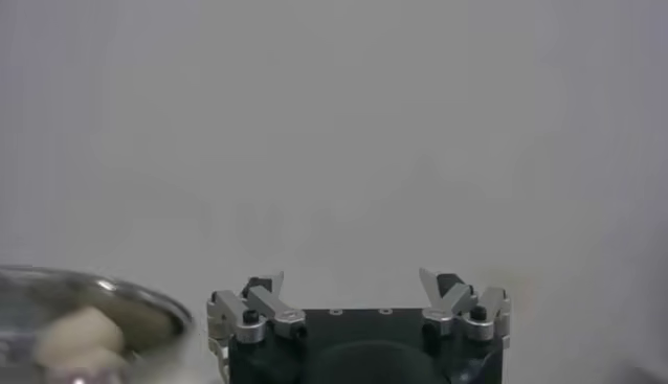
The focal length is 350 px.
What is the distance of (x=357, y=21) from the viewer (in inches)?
25.06

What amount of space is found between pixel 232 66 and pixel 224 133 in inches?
5.02

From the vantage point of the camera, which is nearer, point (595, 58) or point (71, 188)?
point (595, 58)

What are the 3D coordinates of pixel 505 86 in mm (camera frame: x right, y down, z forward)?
(302, -186, 605)

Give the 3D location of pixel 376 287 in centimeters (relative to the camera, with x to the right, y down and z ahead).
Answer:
(7.4, 16.6, 59.8)

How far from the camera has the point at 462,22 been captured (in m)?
0.615

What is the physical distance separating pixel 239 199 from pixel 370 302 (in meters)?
0.314

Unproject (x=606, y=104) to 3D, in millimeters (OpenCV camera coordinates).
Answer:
(462, -149, 576)

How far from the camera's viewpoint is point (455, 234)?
1.949ft

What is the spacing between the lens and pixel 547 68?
594mm

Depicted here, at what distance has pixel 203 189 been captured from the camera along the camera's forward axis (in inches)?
26.82

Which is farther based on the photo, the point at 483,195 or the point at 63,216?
the point at 63,216

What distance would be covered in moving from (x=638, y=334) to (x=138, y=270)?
0.873m

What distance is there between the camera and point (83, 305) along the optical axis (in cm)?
41.5

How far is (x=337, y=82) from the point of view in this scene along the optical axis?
646 mm

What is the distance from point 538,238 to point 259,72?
579 mm

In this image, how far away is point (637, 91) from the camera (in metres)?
0.569

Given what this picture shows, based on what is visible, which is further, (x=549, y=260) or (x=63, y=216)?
(x=63, y=216)

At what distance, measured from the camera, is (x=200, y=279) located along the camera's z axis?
657 millimetres

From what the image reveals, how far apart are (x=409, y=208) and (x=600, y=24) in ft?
1.457

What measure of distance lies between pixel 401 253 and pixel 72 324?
465 millimetres
